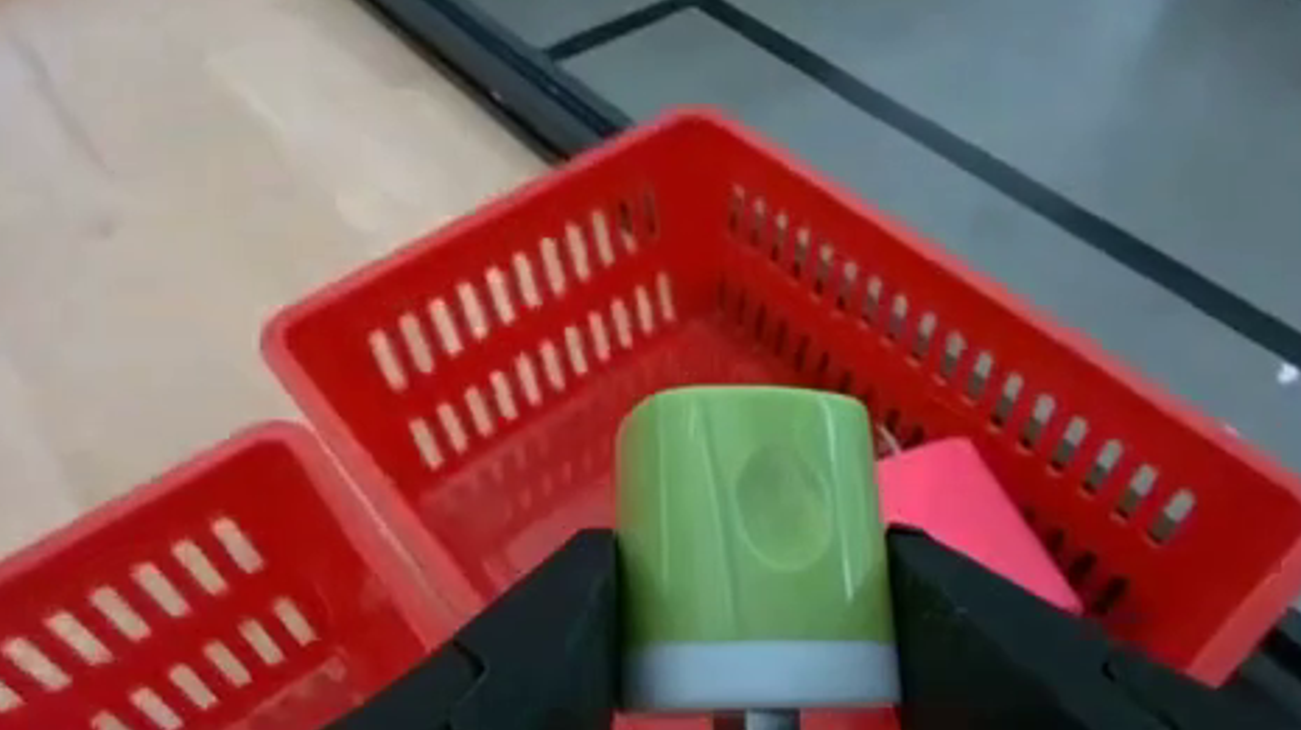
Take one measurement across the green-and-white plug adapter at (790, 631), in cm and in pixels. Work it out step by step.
Actual size ≈ 2.8 cm
Opposite edges: (625, 637), (894, 628)
Size in pixels = √((894 − 625)² + (637 − 628)²) = 269 px
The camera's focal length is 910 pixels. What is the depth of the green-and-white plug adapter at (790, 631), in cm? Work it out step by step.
Depth = focal length × actual size ÷ size in pixels = 910 × 2.8 ÷ 269 = 9.5 cm
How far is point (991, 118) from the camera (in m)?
1.761
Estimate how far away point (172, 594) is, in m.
0.170
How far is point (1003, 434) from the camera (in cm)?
17.4
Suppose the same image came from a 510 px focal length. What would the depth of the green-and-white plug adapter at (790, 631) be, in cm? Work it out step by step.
Depth = focal length × actual size ÷ size in pixels = 510 × 2.8 ÷ 269 = 5.3 cm
